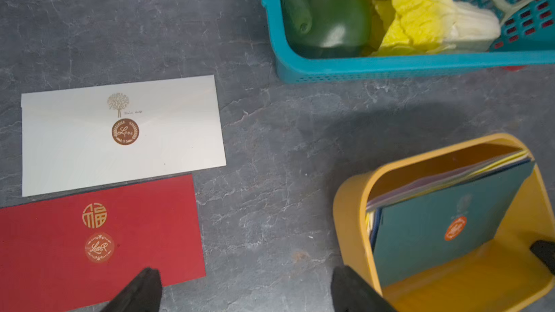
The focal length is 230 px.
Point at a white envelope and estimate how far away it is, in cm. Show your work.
Position in the image: (74, 156)
Edges: (111, 85), (124, 181)
Size in the image = √((124 − 111)² + (181 − 85)²) = 97 px
Real size ≈ 11.0 cm
Distance = focal length × real size / size in the image = 230 × 11.0 / 97 = 26.1 cm
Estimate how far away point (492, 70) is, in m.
0.35
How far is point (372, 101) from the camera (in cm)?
31.7
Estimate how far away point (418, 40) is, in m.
0.23
